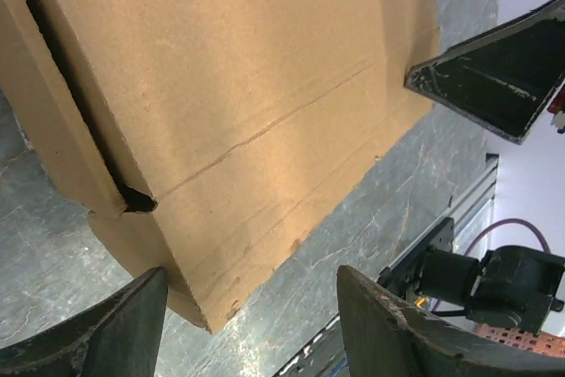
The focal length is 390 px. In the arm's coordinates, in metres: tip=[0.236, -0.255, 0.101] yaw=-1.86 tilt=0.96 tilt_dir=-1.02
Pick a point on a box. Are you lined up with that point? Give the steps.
Box: at (212, 115)
Going straight down, the gripper lands at: (229, 268)
Offset right in the picture ≈ -0.005 m
Offset up in the picture ≈ 0.059 m
Picture right, in the arm's axes = (cos(yaw), sin(yaw)) = (cos(-1.86), sin(-1.86)) = (-0.285, -0.958)
Picture up, in the arm's axes = (-sin(yaw), cos(yaw)) = (0.958, -0.285)
Move = offset right × picture right + offset up × picture up = -0.005 × (-0.285, -0.958) + 0.059 × (0.958, -0.285) = (0.058, -0.012) m
Target = tip + move = (0.236, -0.255) + (0.058, -0.012) = (0.294, -0.267) m
Distance to move = √(0.058² + (-0.012)²) = 0.059 m
Lined up (within 0.02 m)? 0.059 ≥ 0.02, so no
